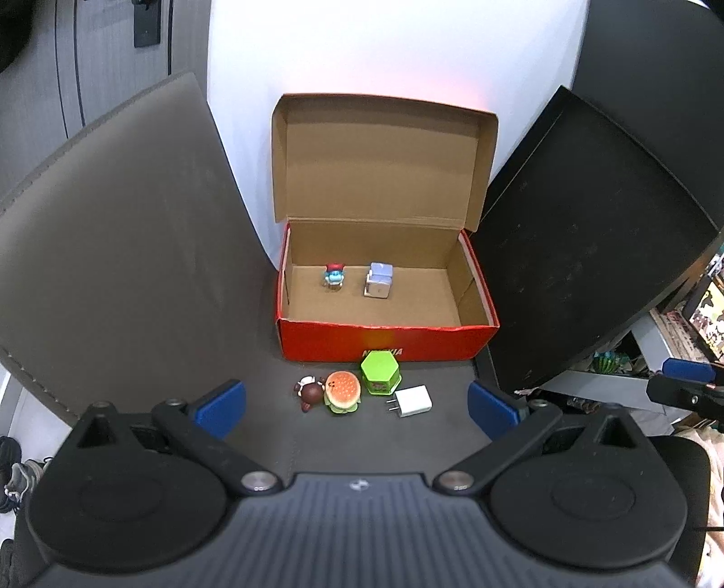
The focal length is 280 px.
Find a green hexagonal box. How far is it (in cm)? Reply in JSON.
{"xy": [380, 368], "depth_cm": 41.6}
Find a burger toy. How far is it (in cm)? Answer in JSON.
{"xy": [343, 388], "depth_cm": 41.1}
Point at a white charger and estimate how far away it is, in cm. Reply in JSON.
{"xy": [413, 400], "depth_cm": 41.8}
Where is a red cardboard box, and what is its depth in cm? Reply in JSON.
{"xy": [375, 178], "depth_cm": 44.6}
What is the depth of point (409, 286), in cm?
56.7
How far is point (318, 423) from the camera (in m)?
0.40
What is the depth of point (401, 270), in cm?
59.0
